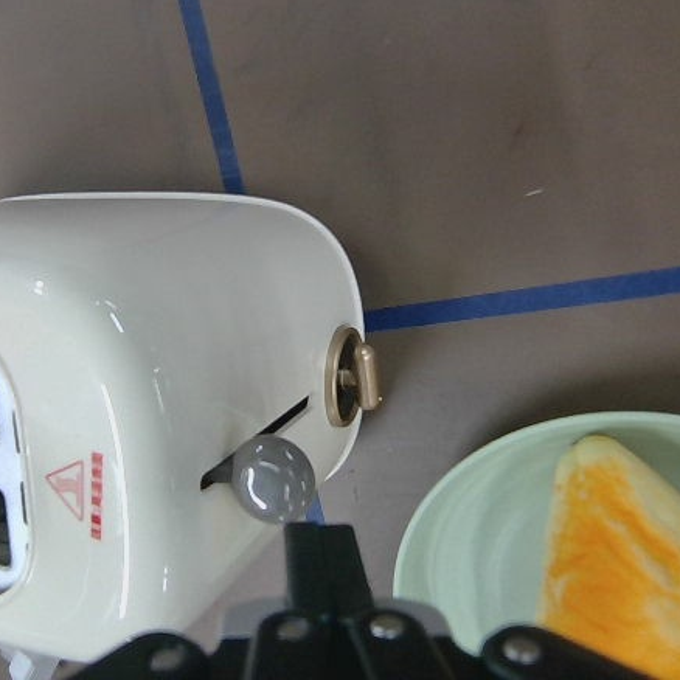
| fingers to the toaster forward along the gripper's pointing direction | 3.6 centimeters |
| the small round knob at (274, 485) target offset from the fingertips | Left 1.0 centimeters, up 0.8 centimeters, forward 2.9 centimeters |
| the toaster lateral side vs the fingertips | Left |
